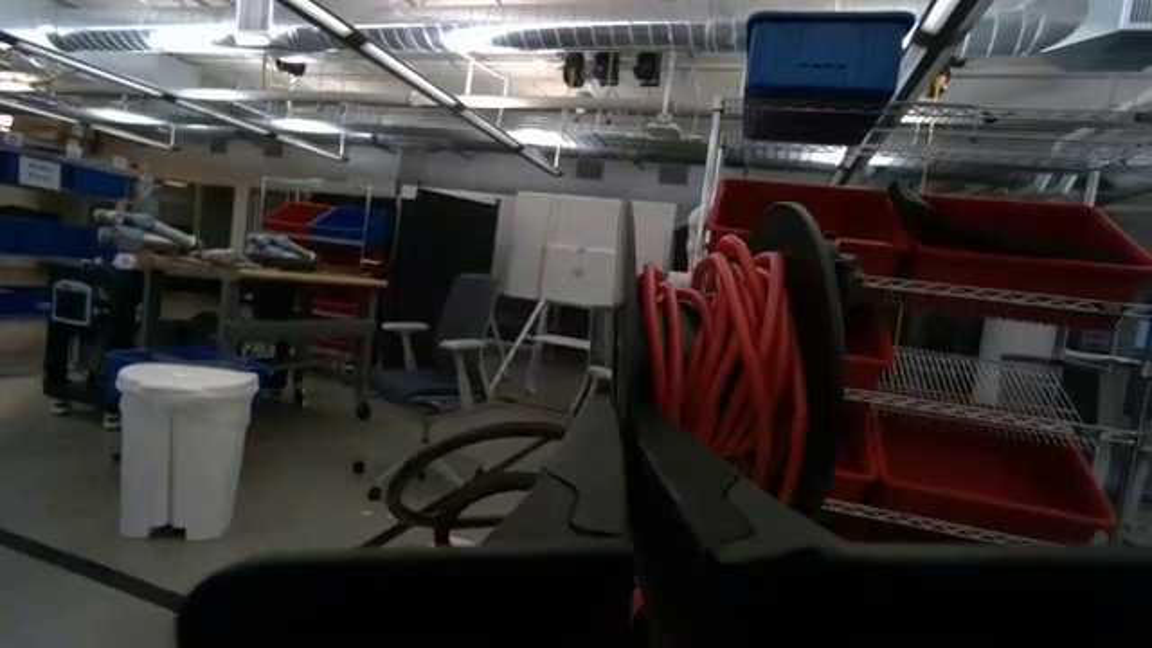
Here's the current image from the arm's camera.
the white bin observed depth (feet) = 6.8
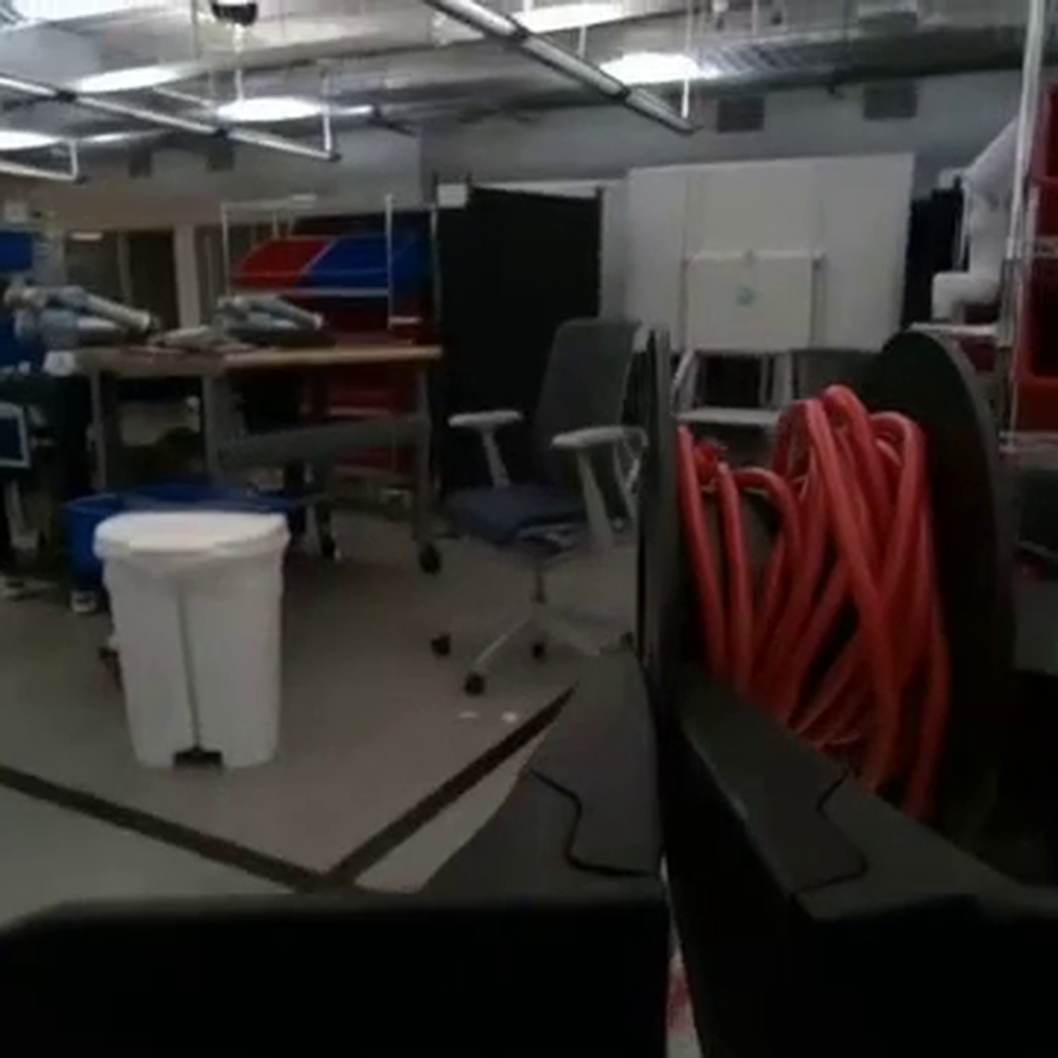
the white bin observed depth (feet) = 7.3
